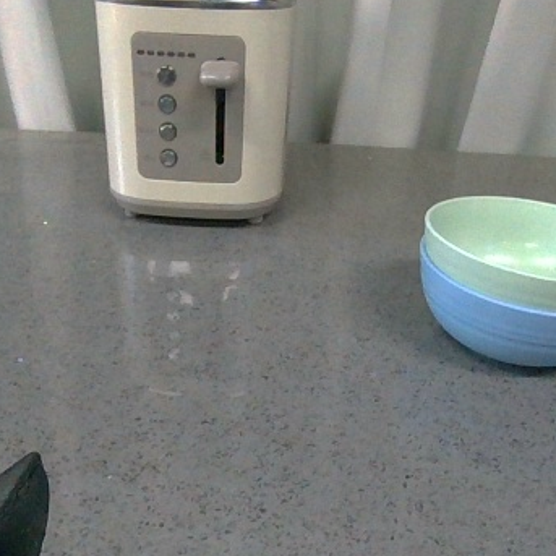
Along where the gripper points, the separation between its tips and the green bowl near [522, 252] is 33.7 centimetres.
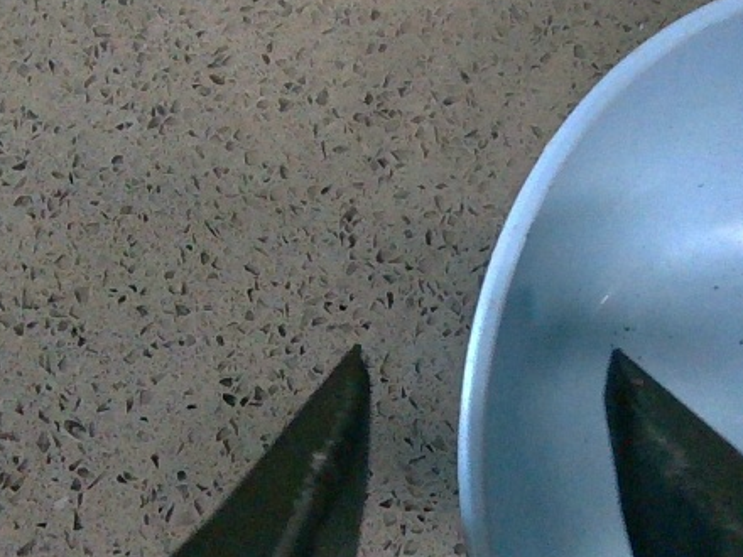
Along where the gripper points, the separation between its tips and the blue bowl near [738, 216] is 3.8 centimetres.
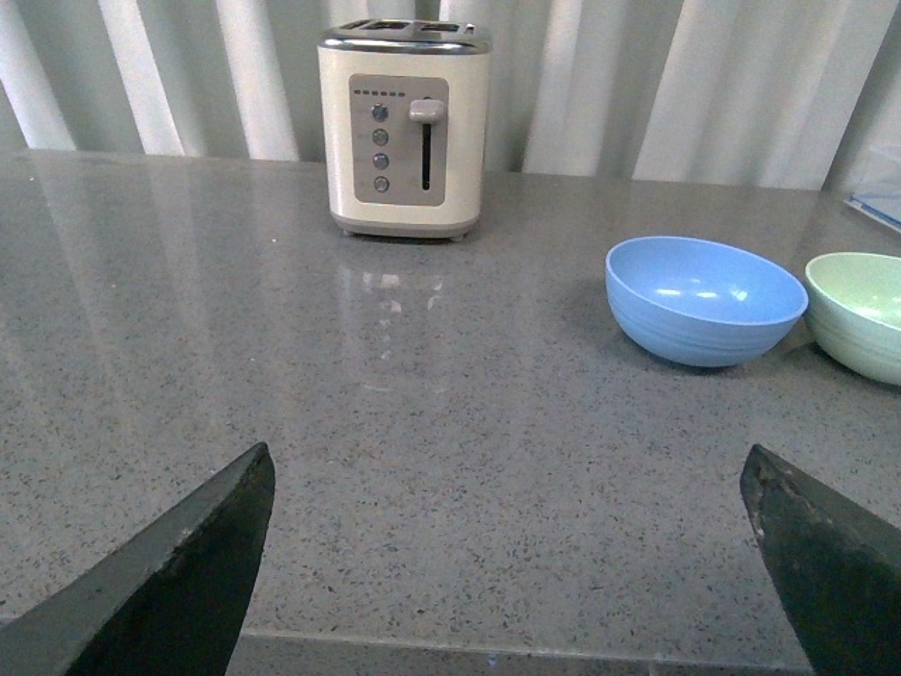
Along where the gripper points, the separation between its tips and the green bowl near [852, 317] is 24.4 centimetres.
